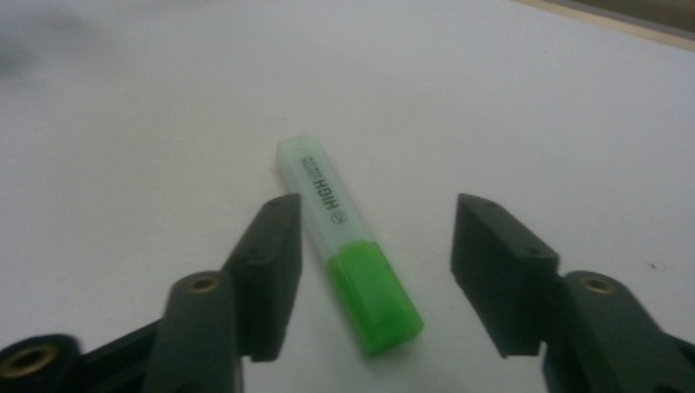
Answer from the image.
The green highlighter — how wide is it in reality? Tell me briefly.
That'd be about 2.5 cm.
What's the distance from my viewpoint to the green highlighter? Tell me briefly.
Maybe 15.8 cm.
